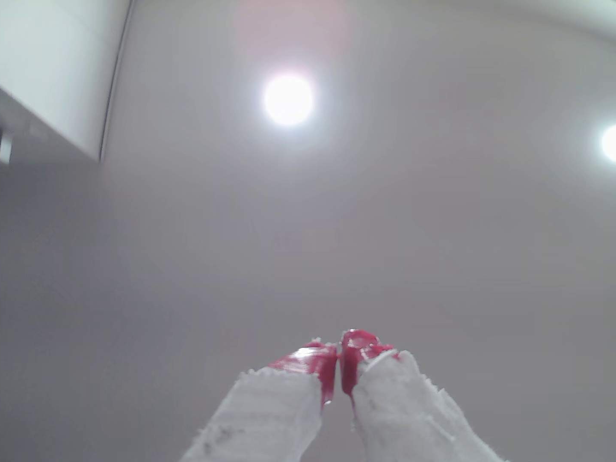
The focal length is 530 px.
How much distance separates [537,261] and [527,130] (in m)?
0.496

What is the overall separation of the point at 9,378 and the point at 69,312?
1.399 ft

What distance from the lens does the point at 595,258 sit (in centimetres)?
175.7

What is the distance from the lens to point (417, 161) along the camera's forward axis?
1.800 meters

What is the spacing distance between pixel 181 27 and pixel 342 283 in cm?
114.5

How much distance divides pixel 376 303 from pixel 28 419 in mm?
1433

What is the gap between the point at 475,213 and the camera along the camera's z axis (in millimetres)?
1778

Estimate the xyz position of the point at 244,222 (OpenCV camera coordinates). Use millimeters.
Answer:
(-212, -28, 1784)

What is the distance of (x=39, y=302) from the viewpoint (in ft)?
5.779

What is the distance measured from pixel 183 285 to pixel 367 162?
757mm

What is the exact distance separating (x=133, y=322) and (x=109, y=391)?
28.3cm

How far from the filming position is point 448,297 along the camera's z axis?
1.746 m

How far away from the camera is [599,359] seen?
67.34 inches

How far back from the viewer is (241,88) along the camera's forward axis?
6.014 feet

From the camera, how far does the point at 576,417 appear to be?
1.681m

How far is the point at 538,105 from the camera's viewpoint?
182.2 centimetres

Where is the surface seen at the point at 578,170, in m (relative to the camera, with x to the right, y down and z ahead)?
(1.056, -0.244, 1.795)

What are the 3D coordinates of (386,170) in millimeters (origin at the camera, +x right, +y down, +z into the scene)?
(271, -207, 1797)
